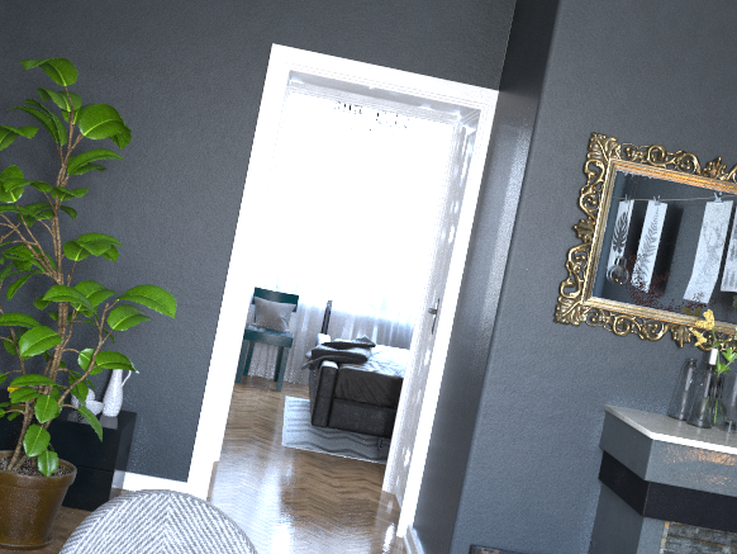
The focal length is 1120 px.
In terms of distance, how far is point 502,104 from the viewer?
536cm

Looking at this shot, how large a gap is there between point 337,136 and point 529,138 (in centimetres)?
566

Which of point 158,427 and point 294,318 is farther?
point 294,318

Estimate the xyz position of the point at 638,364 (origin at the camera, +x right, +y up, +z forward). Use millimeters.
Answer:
(1094, -353, 4533)

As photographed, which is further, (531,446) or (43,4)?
(43,4)

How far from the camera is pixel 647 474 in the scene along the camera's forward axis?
3.93 metres

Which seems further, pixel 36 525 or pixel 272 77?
pixel 272 77

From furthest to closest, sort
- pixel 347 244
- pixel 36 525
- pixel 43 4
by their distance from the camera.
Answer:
pixel 347 244 > pixel 43 4 > pixel 36 525

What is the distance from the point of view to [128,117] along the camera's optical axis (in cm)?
547

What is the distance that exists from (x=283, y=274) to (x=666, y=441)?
642 cm

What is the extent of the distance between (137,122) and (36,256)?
1.26 meters

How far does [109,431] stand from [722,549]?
2.66 metres

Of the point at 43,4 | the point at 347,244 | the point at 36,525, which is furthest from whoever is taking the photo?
the point at 347,244

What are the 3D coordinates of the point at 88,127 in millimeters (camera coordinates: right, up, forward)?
(-1084, 578, 4346)

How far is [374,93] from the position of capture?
20.4 ft

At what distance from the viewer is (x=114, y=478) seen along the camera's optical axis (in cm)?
509

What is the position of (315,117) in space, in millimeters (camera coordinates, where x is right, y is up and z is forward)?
(-471, 1431, 10052)

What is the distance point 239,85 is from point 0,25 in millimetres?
1176

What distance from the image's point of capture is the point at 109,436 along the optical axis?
5020 mm

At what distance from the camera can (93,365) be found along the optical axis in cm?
443

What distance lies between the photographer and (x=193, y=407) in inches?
219

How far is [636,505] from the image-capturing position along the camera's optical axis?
4040 mm

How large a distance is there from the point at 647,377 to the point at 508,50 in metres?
1.85
